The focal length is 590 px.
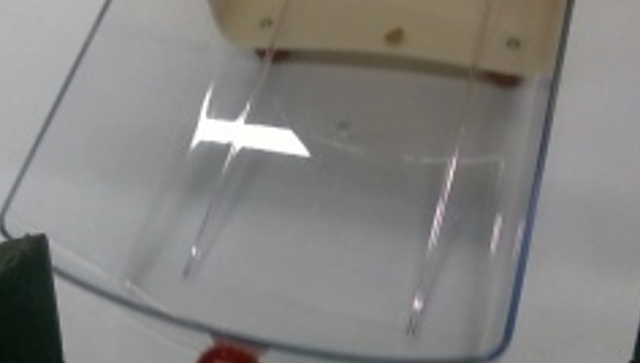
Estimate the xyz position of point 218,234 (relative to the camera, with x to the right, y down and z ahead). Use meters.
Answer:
(-0.036, 0.019, 0.207)

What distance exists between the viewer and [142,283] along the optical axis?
7.87 inches

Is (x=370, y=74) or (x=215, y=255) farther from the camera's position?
(x=370, y=74)

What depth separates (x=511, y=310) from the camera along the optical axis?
6.86 inches

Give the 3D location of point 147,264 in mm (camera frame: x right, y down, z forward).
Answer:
(-61, 29, 204)

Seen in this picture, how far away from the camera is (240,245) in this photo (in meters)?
0.204

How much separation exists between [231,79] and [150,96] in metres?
0.036

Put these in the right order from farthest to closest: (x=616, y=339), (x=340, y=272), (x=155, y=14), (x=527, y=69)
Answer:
1. (x=155, y=14)
2. (x=527, y=69)
3. (x=340, y=272)
4. (x=616, y=339)

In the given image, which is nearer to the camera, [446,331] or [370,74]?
[446,331]

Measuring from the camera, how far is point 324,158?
22.0 cm

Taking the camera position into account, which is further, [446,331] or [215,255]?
[215,255]

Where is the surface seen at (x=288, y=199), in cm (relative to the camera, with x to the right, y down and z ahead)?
(-1.1, 0.7, 21.2)

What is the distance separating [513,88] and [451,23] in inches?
1.56

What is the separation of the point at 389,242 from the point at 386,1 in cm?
11.4

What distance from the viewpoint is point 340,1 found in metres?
0.259

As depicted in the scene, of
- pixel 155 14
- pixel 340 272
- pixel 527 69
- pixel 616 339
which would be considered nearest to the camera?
pixel 616 339

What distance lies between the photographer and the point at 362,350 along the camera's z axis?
6.91 inches

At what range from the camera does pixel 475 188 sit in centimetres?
20.4

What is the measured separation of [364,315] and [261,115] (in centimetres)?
9.5

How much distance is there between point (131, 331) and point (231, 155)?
76 mm

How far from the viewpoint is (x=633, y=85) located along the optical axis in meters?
0.220

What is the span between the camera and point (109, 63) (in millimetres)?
270

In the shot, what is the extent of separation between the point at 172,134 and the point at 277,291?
8.6cm
